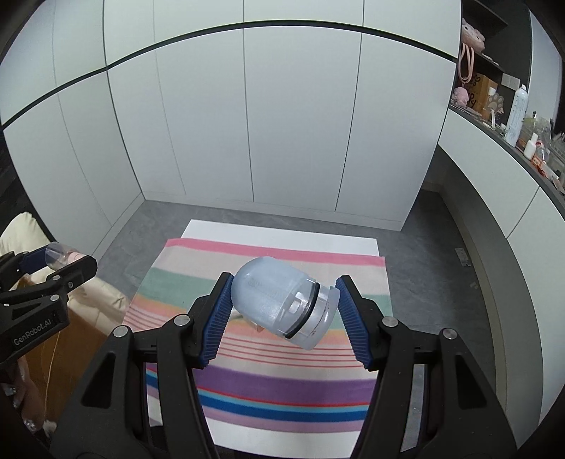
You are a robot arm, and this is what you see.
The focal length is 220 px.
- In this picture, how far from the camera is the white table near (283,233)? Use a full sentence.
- The distance from the camera to the white table near (283,233) is 58.7 centimeters.
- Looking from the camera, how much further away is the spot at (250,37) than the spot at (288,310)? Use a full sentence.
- The spot at (250,37) is more remote from the camera than the spot at (288,310) by 54.0 centimeters.
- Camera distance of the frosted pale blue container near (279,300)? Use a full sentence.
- In this image, the depth of the frosted pale blue container near (279,300) is roughly 10.0 centimeters.
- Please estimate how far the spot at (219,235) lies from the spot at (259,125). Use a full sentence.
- distance from the spot at (219,235) to the spot at (259,125) is roughly 60.1 centimeters
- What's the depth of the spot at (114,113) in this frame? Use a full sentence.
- The camera sees the spot at (114,113) at a depth of 92.5 centimeters.
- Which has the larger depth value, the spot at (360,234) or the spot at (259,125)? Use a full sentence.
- Checking the spot at (360,234) against the spot at (259,125), the farther from the camera turns out to be the spot at (360,234).
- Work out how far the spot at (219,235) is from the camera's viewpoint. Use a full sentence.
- The distance from the camera to the spot at (219,235) comes out to 58.0 centimeters.
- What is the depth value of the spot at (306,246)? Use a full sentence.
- The spot at (306,246) is at a depth of 55.6 centimeters.
